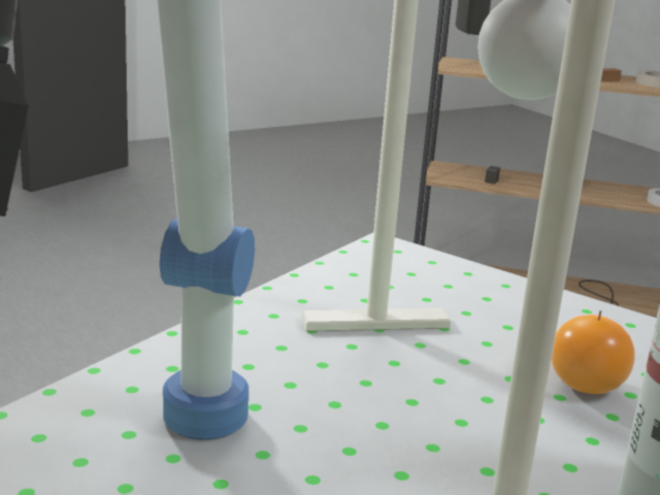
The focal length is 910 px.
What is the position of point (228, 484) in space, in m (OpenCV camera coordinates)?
(-0.080, 0.187, 0.719)

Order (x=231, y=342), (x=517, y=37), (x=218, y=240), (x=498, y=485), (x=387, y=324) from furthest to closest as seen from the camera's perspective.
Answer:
(x=387, y=324)
(x=231, y=342)
(x=218, y=240)
(x=498, y=485)
(x=517, y=37)

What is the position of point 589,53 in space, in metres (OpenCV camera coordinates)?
(0.140, -0.105, 0.492)

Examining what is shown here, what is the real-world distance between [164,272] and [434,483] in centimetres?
27.7

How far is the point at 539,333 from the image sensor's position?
0.556 m

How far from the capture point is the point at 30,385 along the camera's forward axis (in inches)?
79.09

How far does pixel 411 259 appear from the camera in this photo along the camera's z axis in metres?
1.178

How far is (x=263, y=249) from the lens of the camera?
9.290ft

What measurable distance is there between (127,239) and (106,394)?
205.1 centimetres

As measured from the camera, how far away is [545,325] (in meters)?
0.554

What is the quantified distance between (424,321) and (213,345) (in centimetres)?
30.8

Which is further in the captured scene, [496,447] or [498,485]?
[496,447]

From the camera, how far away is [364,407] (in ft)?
2.746

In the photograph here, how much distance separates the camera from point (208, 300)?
0.737 m

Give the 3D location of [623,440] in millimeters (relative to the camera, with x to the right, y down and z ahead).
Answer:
(263, 173, 814)

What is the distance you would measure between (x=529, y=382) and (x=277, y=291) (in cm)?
52.6

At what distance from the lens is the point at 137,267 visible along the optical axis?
263.7 centimetres

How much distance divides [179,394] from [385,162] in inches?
12.42

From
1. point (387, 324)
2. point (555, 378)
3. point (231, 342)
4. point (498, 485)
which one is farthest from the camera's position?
point (387, 324)

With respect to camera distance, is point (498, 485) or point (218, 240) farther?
point (218, 240)

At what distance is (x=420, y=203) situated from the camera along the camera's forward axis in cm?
253.9

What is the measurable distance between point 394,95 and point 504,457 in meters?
0.415
